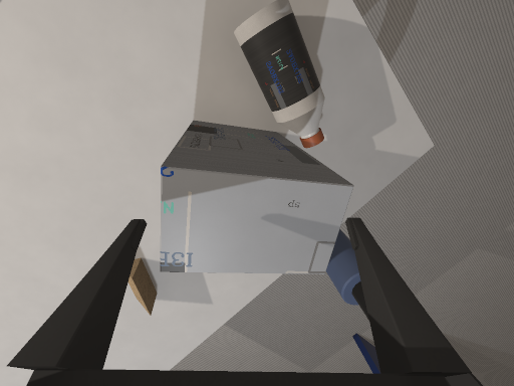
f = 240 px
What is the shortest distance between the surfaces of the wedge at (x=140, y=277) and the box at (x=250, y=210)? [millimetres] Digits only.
171
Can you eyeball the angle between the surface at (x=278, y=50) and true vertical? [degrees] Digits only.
81
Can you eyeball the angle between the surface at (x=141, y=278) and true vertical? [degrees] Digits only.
0
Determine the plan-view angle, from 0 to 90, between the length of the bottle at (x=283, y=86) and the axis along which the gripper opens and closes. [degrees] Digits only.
63
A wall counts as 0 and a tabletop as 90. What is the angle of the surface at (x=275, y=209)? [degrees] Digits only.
90
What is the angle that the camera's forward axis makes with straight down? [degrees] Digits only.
25
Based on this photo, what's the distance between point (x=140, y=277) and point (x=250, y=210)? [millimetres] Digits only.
311
